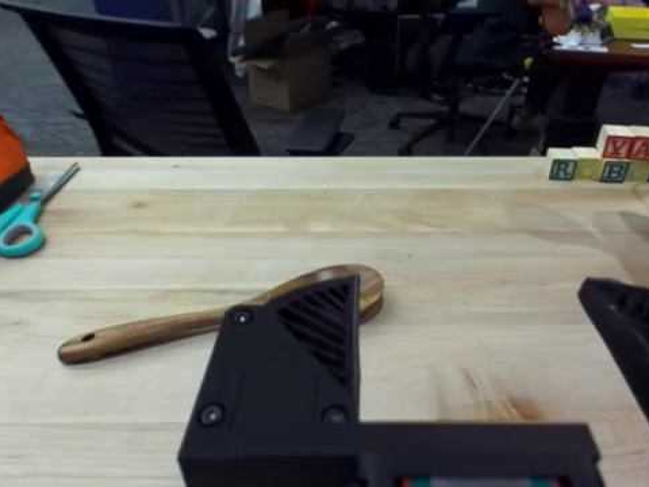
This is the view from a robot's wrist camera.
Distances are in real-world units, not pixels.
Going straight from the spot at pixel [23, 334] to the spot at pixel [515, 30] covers 2.307 m.
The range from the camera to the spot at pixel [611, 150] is 0.561 m.
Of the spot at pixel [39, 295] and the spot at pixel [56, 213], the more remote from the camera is the spot at pixel [56, 213].
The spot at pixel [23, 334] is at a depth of 0.418 m.
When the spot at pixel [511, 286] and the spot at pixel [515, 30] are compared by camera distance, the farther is the spot at pixel [515, 30].
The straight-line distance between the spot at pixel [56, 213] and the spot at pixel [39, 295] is 0.146 m.
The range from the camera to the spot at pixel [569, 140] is 1.595 m.
